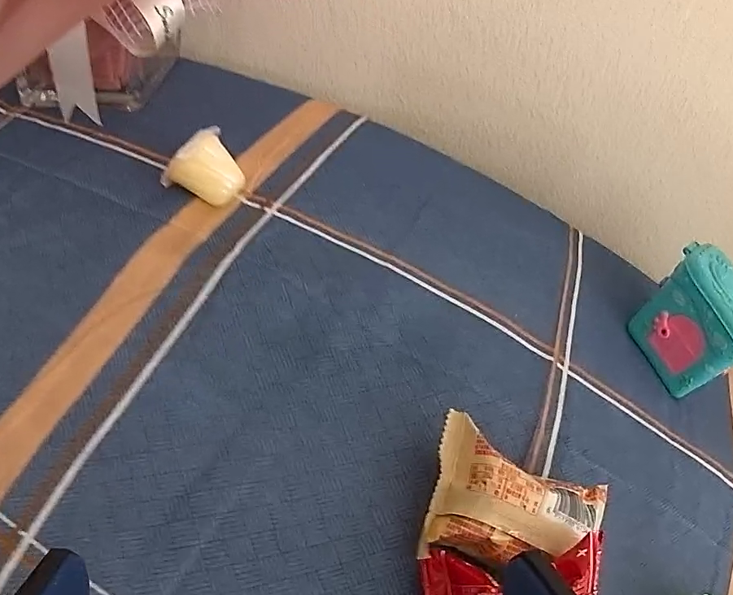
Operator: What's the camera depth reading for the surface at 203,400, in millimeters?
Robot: approximately 209 mm
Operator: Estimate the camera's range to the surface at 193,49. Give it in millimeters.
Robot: approximately 416 mm
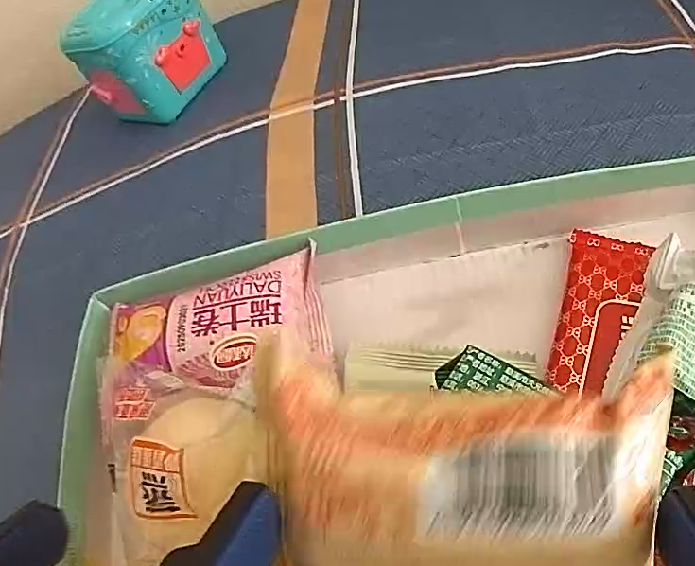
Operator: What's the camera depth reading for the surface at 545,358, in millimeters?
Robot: approximately 194 mm
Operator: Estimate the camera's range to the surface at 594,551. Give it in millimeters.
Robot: approximately 94 mm
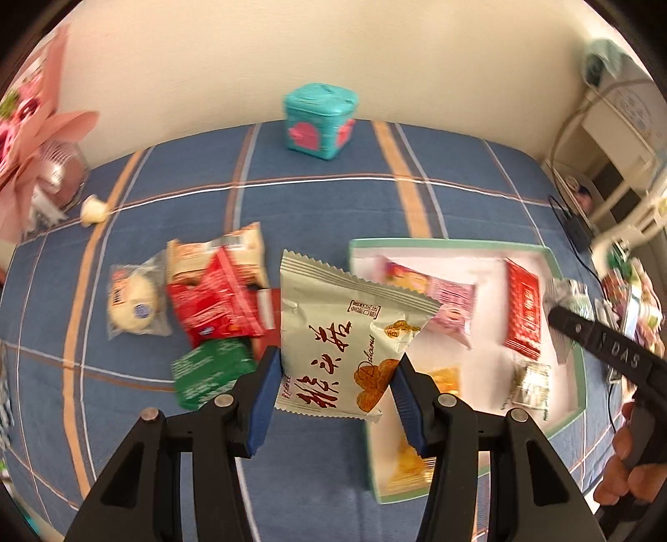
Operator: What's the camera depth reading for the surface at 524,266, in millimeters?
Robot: approximately 273 mm
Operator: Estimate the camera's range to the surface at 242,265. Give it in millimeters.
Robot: approximately 212 mm
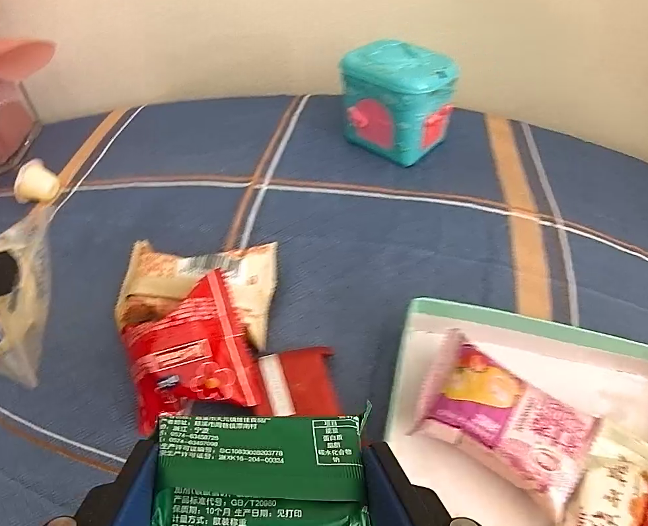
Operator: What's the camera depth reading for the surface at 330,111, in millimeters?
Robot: approximately 390 mm
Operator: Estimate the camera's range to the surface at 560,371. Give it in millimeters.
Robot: approximately 216 mm
